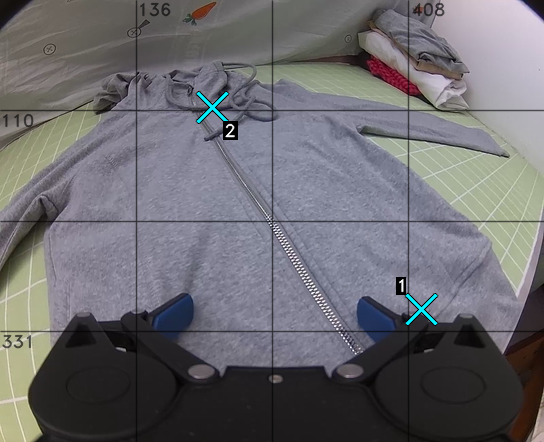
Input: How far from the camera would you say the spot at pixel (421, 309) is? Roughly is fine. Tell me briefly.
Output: The spot at pixel (421, 309) appears at a camera distance of 6 in.
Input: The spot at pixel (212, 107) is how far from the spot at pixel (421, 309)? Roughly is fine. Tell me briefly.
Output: Straight-line distance, the spot at pixel (421, 309) to the spot at pixel (212, 107): 13 in.
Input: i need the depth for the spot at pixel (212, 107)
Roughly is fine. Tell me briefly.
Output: The spot at pixel (212, 107) appears at a camera distance of 12 in.
